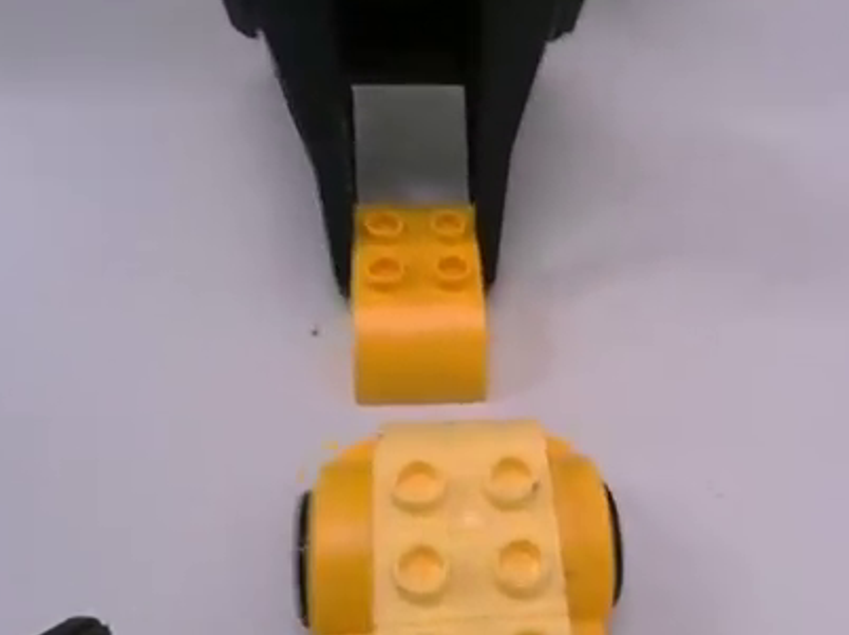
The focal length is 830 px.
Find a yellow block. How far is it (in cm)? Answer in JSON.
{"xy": [419, 315], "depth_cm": 19.5}
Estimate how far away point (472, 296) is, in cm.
19.8
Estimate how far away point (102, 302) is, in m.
0.215
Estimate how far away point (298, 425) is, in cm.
19.7
